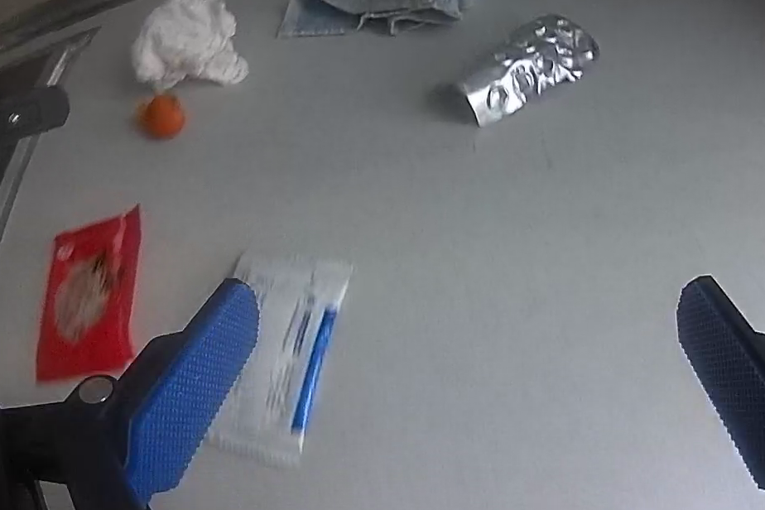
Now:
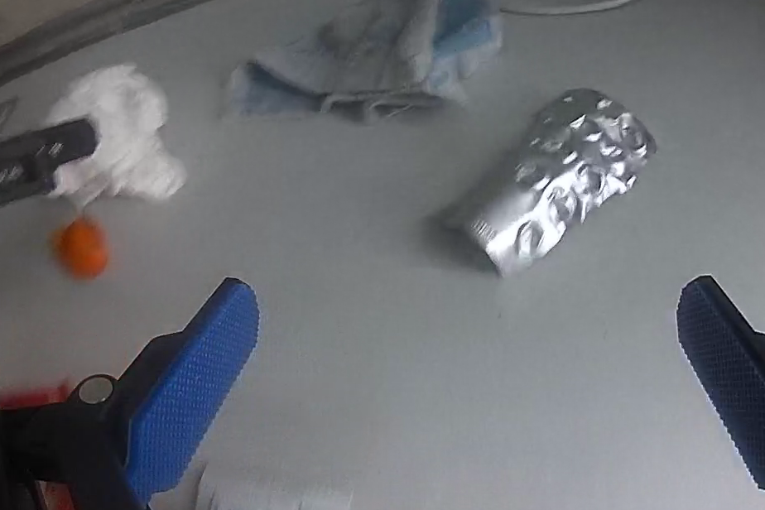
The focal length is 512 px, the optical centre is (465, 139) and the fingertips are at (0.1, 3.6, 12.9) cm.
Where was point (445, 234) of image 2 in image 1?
[440, 98]
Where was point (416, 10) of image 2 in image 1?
out of view
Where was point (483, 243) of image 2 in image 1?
[465, 99]
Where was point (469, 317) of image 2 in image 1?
[452, 150]
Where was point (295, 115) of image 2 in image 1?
[336, 32]
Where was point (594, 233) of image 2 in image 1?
[549, 105]
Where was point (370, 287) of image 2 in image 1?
[383, 132]
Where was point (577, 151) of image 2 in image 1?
[536, 47]
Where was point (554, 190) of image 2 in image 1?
[517, 67]
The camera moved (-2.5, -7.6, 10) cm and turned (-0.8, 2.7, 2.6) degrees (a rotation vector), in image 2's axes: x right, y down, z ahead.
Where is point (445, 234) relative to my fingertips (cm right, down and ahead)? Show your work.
In image 1: (440, 98)
Lens distortion: small
With the camera's turn undone = (440, 98) rotated by (0.8, -2.7, -2.6) degrees = (414, 92)
Shift in y = 92 - 234 = -142 px
Pixels from centre = 92 - 139 = -47 px
Depth = (focal length * move down - pixels from centre * move ahead) / shift = (512 * (-7.6) - (-47) * 10) / (-142) = (-3891.2 - (-470)) / (-142) = -3421.2 / (-142) = 24.1 cm
Right of the camera = (x - centre x) * depth / focal length = (445 - 465) * 24.1 / 512 = -0.9 cm
Down from the camera = (y - centre y) * depth / focal length = (234 - 139) * 24.1 / 512 = 4.5 cm
From the fingertips = (right, down, depth) - fingertips = (-0.9, 4.5, 24.1) - (0.1, 3.6, 12.9) = (-1.0, 0.9, 11.2) cm
Would closing now pinch that exact spot? no
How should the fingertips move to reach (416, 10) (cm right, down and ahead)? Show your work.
In image 1: out of view, so can't triangulate
Depth: about 29.3 cm
Right of the camera: about -2.9 cm
Down from the camera: about -7.6 cm
From the fingertips = (right, down, depth) - fingertips = (-2.9, -7.6, 29.3) - (0.1, 3.6, 12.9) = (-3.0, -11.2, 16.4) cm
Would closing now pinch that exact spot? no
